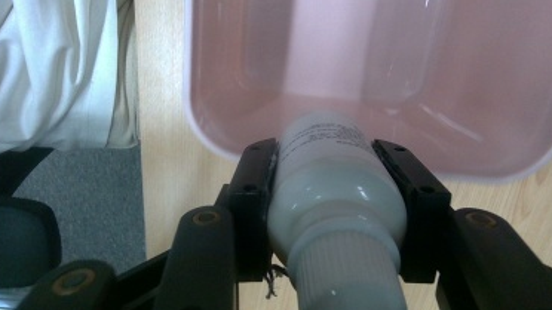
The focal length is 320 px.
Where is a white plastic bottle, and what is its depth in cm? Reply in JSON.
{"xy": [337, 211], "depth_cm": 6.7}
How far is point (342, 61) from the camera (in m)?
0.24
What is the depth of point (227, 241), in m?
0.07
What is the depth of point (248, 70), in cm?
24.2
